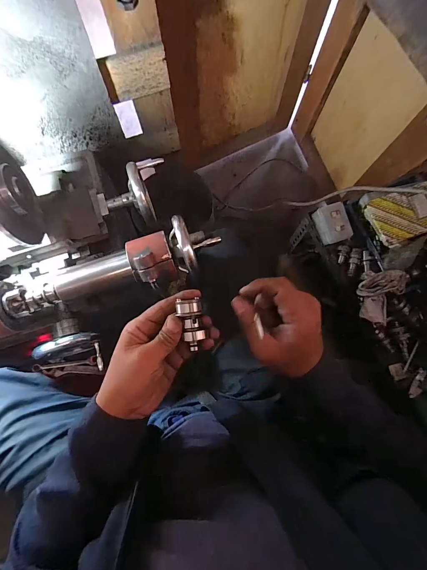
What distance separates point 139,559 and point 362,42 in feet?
3.920

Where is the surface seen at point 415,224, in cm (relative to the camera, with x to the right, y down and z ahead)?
(43.5, -13.0, 60.0)

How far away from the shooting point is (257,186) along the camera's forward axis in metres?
1.209

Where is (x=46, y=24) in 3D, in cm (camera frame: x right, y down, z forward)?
(-29.1, -45.3, 48.6)

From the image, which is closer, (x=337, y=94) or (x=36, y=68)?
(x=36, y=68)

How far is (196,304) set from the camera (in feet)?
0.989

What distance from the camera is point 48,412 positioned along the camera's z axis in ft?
1.587

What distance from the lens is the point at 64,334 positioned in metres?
0.556

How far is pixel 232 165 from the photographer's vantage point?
1.328m

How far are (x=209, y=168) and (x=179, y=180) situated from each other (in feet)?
1.293

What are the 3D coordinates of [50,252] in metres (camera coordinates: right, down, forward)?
(-0.340, -0.068, 0.582)

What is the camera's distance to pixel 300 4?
807 millimetres

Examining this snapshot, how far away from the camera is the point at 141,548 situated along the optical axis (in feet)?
0.751

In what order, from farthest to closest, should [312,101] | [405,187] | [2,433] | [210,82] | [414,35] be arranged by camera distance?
[312,101], [210,82], [405,187], [414,35], [2,433]

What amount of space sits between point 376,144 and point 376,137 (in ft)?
0.067

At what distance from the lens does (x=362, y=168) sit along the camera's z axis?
100.4 cm

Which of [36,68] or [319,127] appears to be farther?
[319,127]

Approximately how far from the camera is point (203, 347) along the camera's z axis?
0.308 metres

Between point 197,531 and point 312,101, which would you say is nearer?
point 197,531

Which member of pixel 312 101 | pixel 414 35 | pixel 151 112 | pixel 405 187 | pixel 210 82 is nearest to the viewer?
pixel 414 35

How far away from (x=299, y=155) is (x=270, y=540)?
1.380 meters

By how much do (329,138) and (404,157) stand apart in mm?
437

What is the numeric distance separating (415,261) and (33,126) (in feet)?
3.069
